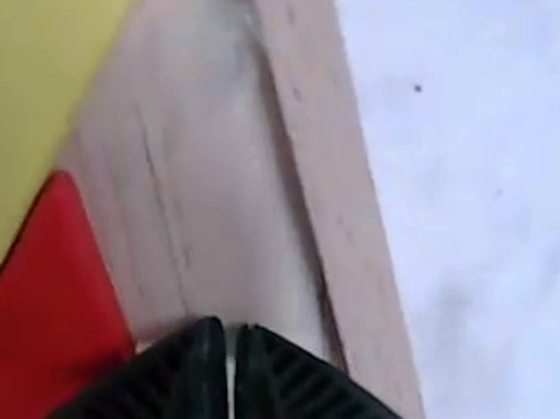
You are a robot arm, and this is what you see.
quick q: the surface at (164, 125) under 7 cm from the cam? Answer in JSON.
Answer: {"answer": false}
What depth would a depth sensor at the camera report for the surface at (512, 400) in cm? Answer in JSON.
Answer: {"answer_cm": 14.4}
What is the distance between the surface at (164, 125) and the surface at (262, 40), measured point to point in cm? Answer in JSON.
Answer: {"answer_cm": 2.1}
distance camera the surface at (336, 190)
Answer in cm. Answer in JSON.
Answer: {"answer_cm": 12.9}
